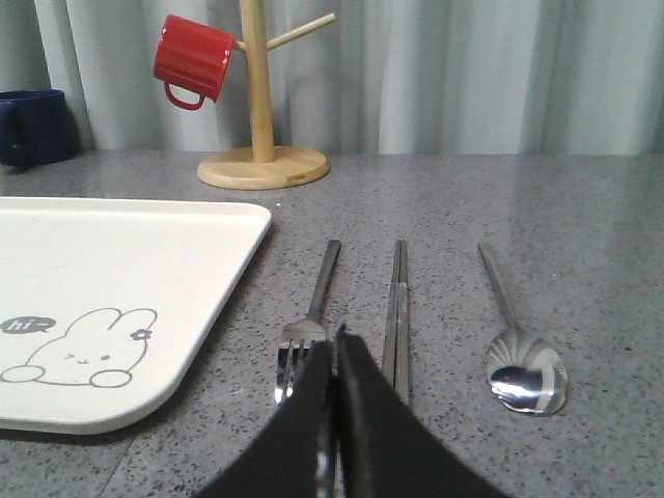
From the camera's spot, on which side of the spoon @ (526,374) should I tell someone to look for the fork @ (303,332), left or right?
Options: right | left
left
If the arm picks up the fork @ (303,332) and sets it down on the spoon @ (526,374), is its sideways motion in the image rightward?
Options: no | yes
yes
